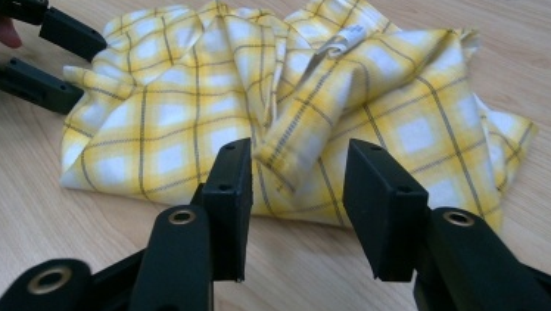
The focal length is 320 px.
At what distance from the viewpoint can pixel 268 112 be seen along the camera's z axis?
0.143 metres

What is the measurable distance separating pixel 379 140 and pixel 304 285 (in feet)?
0.244

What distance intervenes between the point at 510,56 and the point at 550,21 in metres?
0.077

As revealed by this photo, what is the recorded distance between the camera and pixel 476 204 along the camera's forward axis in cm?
14.3

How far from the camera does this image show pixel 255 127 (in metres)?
0.158

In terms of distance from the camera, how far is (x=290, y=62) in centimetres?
16.1

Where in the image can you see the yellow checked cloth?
[280, 114]

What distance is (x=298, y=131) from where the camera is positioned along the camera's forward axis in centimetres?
11.9

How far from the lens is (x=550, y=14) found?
29.5 centimetres

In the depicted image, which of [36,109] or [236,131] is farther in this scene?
[36,109]

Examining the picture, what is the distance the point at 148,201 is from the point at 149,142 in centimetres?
3.2

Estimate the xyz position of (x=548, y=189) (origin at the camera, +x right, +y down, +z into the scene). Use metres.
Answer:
(0.153, 0.019, 0.182)

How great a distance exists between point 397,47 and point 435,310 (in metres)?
0.116

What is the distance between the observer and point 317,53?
14.0cm

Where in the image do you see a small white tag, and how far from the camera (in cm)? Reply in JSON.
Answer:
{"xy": [342, 43], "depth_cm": 13.8}

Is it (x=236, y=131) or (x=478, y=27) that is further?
(x=478, y=27)

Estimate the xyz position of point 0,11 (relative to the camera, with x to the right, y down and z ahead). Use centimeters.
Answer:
(-17.9, -9.4, 20.1)

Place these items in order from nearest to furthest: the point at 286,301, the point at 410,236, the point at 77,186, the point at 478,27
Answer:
the point at 410,236
the point at 286,301
the point at 77,186
the point at 478,27

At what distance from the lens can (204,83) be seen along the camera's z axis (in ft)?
0.640
